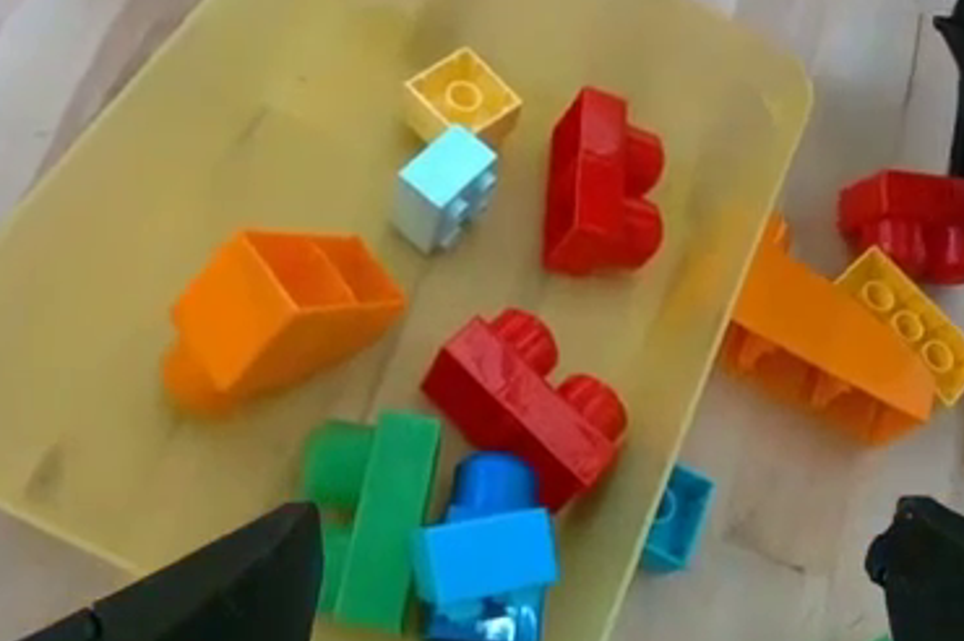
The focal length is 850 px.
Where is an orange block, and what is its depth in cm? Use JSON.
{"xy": [290, 303], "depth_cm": 23.1}
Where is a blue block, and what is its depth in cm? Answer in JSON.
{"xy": [678, 522], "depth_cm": 28.1}
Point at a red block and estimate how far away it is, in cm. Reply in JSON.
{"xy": [527, 418], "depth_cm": 26.2}
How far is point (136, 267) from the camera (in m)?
0.284
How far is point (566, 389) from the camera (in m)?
0.280
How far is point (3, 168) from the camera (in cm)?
28.7
